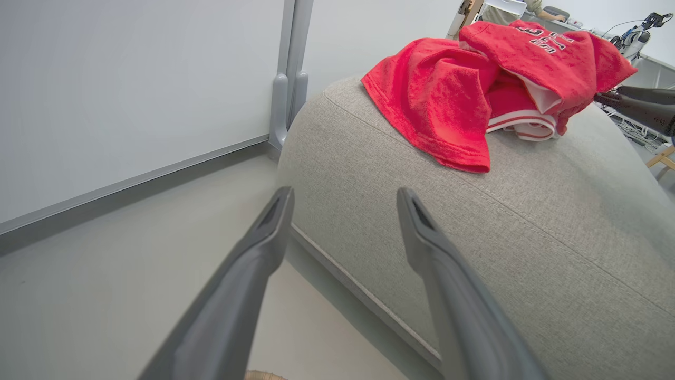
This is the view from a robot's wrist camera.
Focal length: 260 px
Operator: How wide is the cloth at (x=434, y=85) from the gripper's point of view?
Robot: 14.9 centimeters
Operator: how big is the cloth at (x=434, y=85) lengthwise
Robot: 23.2 centimeters
